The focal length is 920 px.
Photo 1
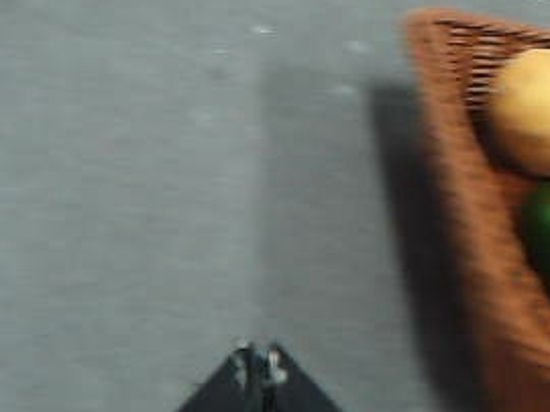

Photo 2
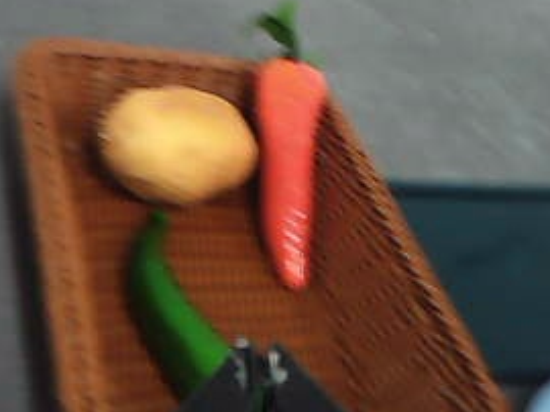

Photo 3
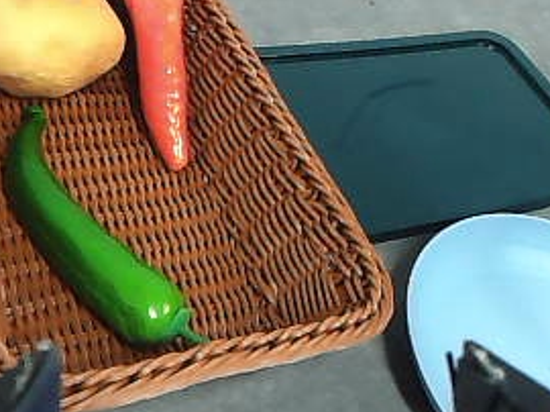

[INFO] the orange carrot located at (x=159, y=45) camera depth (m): 0.50
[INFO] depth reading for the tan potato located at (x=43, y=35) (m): 0.46
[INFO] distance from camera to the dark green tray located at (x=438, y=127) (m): 0.62
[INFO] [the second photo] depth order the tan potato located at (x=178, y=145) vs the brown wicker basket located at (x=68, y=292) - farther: tan potato
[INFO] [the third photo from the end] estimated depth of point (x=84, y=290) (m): 0.33
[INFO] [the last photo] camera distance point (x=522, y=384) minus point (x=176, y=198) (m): -0.37
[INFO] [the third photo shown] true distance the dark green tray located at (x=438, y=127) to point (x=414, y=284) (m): 0.16
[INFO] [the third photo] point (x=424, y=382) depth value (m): 0.46
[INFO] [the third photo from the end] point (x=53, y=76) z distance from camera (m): 0.46
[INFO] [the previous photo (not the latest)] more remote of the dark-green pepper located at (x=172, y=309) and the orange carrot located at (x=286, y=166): orange carrot
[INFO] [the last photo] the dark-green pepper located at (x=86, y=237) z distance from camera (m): 0.41
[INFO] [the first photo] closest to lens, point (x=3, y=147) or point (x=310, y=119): point (x=3, y=147)
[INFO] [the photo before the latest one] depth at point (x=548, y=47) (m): 0.88
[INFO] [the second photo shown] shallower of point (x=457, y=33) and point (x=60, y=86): point (x=60, y=86)
